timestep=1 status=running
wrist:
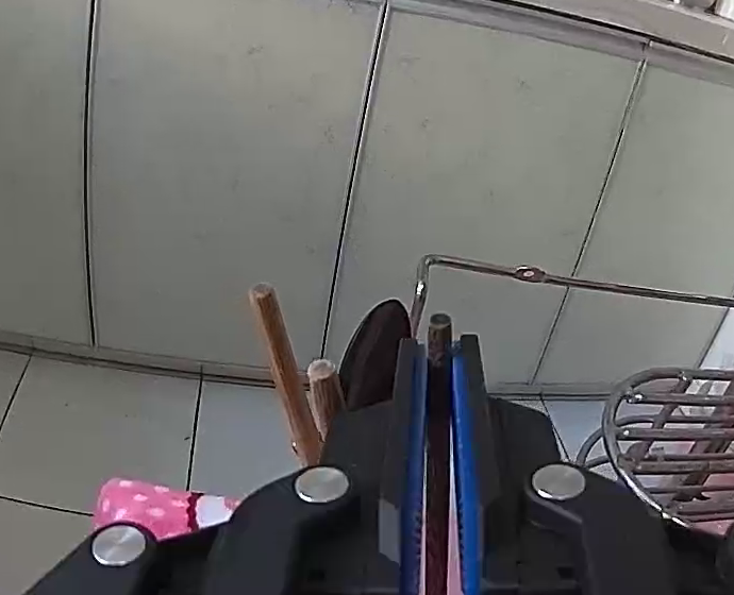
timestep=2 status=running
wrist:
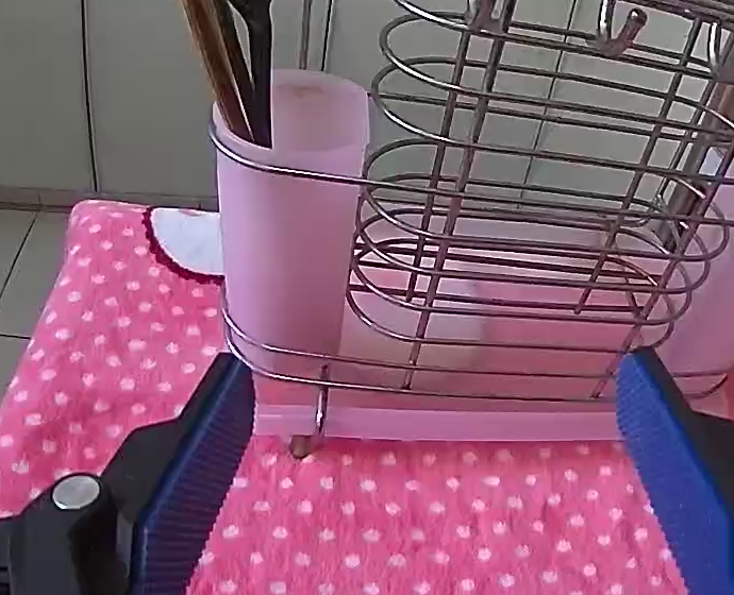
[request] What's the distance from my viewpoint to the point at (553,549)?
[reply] Around 29.2 cm.
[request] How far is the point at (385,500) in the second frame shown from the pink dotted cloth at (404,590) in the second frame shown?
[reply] 4.8 cm
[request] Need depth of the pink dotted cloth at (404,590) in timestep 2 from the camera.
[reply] Somewhere near 27.3 cm.
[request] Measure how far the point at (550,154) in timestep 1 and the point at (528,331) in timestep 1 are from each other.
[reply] About 34.2 cm, straight-line.
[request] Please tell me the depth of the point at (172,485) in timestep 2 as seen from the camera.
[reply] The point at (172,485) in timestep 2 sits about 8.9 cm away.
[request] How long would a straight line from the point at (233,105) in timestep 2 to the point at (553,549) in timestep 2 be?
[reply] Approximately 24.3 cm.
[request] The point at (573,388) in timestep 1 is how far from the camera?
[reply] Somewhere near 124.9 cm.
